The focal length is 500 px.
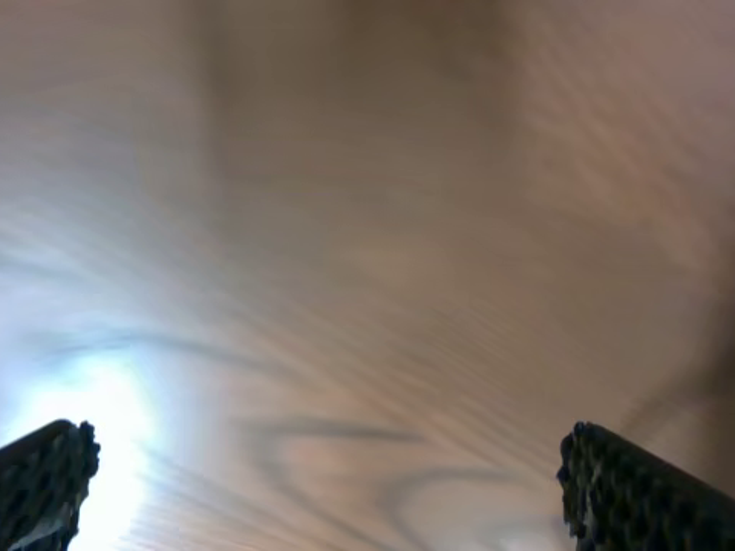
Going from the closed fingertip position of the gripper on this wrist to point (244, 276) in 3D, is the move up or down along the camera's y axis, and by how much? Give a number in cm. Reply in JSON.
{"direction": "up", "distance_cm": 3.3}

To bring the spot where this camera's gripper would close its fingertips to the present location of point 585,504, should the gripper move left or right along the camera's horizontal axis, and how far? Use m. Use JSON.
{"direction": "right", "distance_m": 0.048}

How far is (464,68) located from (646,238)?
170 mm

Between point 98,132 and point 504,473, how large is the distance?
1.039 feet

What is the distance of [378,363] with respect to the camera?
287mm

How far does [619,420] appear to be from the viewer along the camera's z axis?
14.49 inches

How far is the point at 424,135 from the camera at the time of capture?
262 millimetres

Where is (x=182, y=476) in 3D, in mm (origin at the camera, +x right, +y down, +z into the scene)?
(-101, 110, 263)

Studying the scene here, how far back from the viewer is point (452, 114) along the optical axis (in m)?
0.265

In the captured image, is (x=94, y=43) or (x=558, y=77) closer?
(x=94, y=43)

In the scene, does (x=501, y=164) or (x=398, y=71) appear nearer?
(x=398, y=71)

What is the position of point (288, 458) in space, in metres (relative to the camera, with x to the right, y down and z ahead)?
(-0.046, 0.105, 0.283)

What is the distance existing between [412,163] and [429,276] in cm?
6.4

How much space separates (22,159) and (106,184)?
1.36 inches

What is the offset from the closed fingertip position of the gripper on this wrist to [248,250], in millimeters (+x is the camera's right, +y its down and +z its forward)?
(-51, -46, 150)

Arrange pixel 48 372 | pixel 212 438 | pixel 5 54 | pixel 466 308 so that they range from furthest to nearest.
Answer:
pixel 466 308 → pixel 212 438 → pixel 48 372 → pixel 5 54

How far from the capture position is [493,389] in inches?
12.62

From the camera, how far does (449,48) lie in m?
0.255

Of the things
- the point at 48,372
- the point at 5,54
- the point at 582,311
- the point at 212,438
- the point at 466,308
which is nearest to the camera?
the point at 5,54

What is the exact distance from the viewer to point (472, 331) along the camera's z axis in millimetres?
303

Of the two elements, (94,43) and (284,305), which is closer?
(94,43)

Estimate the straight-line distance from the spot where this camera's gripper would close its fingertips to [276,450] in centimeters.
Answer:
20.0

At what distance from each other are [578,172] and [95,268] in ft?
0.880

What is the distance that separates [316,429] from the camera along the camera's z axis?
0.932ft

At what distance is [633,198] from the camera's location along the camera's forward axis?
0.321 meters

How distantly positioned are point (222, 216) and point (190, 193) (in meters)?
0.018

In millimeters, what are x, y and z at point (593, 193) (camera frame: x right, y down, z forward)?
(135, -49, 309)
